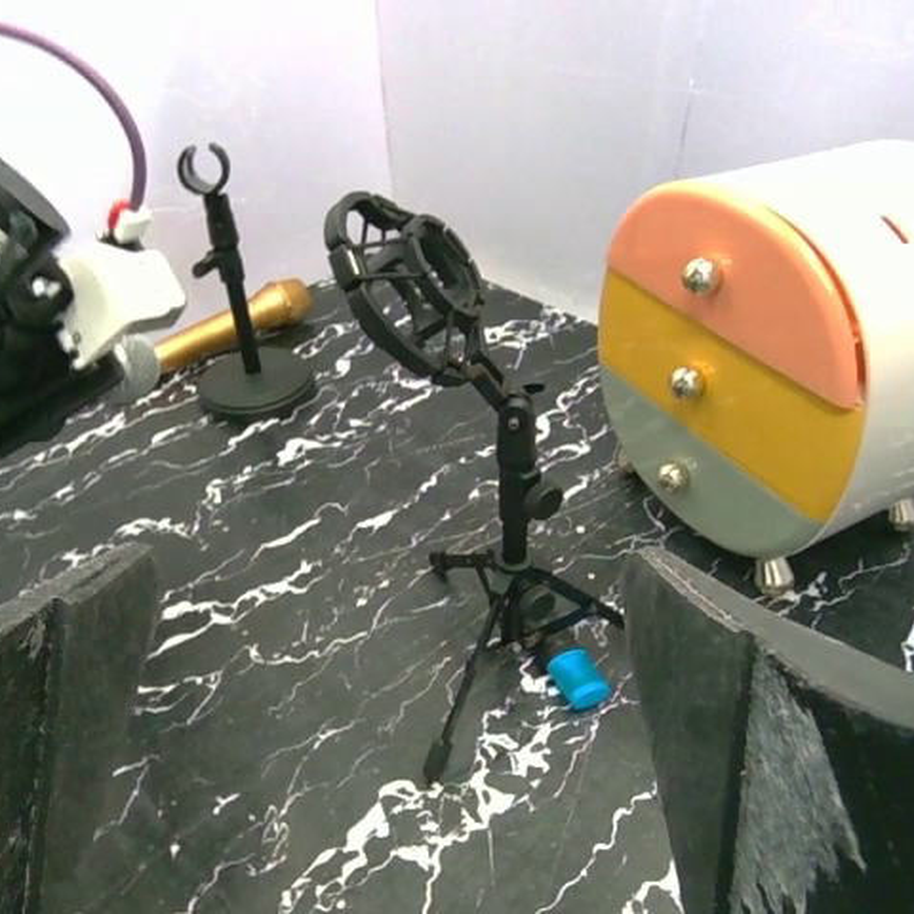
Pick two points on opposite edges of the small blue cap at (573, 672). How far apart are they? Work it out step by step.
Physical size ≈ 3.6 cm
Endpoints: (561, 653), (594, 707)
Size in pixels = √((594 - 561)² + (707 - 653)²) = 63 px
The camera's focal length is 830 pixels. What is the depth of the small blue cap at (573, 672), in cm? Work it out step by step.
Distance from the camera = focal length · physical size / size in pixels = 830 · 3.6 / 63 = 47.4 cm
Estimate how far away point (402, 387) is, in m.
0.791
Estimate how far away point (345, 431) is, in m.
0.740
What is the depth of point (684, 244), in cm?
49.7
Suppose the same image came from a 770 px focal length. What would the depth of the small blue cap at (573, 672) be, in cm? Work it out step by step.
Distance from the camera = focal length · physical size / size in pixels = 770 · 3.6 / 63 = 44.0 cm
